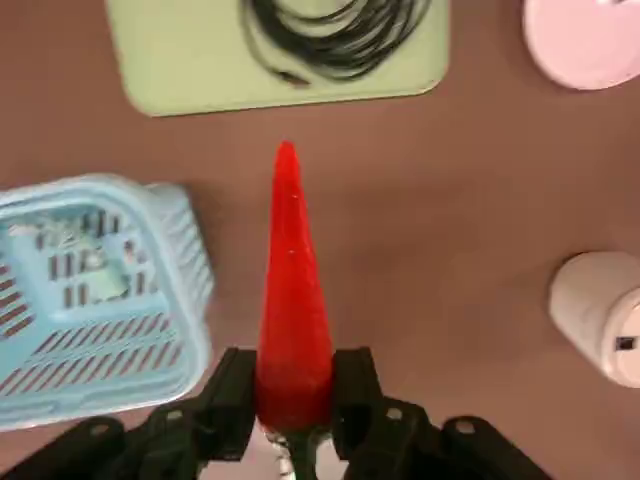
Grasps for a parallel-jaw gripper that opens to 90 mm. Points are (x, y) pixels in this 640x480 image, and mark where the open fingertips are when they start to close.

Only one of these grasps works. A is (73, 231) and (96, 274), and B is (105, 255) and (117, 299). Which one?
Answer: B

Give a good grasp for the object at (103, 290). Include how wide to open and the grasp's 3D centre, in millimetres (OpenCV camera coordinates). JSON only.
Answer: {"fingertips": [[100, 257], [116, 298]], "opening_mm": 63, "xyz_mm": [-300, 48, 537]}

